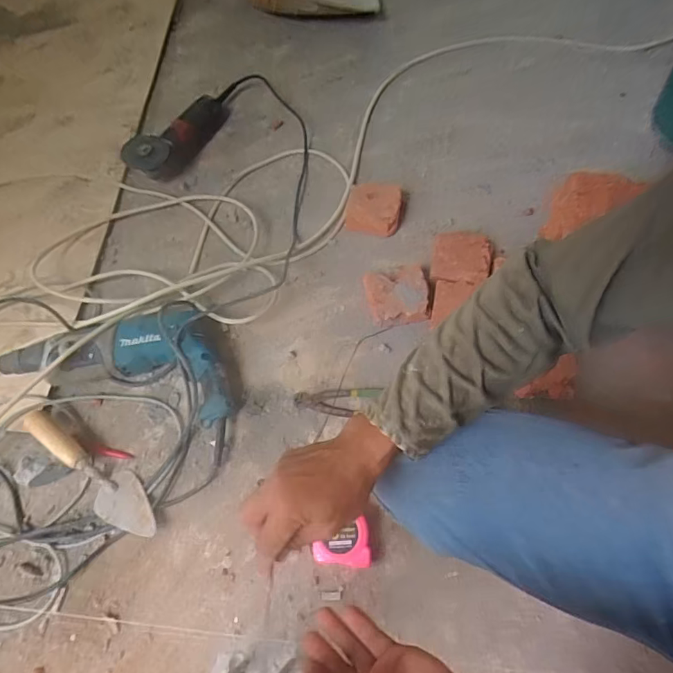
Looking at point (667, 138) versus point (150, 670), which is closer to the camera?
point (150, 670)

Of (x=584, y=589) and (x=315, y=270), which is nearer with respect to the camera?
(x=584, y=589)

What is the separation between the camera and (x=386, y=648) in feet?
1.255

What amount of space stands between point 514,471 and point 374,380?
37.5cm

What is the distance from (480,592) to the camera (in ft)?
2.189

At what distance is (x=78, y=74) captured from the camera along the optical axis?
3.611 ft

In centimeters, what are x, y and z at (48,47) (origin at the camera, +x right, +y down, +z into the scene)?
(-67.4, -67.7, 108.6)

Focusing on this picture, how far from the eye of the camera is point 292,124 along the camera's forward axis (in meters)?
1.017

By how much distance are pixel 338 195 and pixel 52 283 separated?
57.8 cm

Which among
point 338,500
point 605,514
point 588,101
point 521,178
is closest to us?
point 338,500

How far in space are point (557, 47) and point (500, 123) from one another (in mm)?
312

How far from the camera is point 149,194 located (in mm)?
945

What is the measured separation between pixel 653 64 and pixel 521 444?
1.143m

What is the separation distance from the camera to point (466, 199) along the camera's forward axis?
975mm

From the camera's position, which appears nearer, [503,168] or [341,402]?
[341,402]

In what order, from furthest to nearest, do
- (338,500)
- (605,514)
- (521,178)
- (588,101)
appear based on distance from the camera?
(588,101) > (521,178) > (605,514) > (338,500)

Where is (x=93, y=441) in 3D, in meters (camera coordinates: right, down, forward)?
(-0.391, 0.169, 0.747)

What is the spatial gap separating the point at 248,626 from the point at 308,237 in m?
0.661

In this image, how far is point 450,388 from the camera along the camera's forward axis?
40.7 cm

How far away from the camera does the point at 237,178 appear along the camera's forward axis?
0.972 metres

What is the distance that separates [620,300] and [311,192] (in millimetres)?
736

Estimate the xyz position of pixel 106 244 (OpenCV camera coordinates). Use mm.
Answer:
(-450, -181, 906)

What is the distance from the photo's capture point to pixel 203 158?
967mm
